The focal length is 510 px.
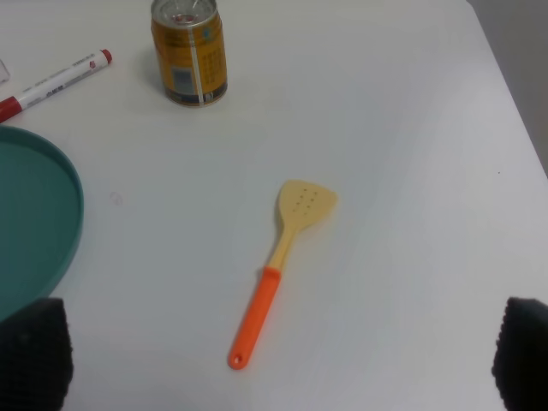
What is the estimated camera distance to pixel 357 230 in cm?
43.4

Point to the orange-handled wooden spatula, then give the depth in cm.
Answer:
(276, 270), 39.4 cm

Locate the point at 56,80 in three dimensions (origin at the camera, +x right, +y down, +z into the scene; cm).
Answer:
(-21.6, -12.9, 52.1)

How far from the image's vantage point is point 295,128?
0.507m

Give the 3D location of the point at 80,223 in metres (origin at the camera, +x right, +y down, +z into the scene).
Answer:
(-0.155, 0.011, 0.420)

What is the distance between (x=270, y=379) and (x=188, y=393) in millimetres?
56

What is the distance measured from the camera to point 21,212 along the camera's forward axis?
1.424 feet

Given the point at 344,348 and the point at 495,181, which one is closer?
the point at 344,348

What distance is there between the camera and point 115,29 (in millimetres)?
599

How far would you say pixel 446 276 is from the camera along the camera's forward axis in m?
0.409

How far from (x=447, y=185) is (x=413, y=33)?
22.9 centimetres

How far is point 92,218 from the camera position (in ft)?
1.432

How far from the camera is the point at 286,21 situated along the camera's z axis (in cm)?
61.5

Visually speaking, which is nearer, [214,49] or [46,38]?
[214,49]

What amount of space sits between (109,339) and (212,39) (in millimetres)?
273

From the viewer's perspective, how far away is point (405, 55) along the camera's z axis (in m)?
0.580

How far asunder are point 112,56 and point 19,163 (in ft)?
0.555

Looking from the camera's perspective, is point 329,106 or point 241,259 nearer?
point 241,259
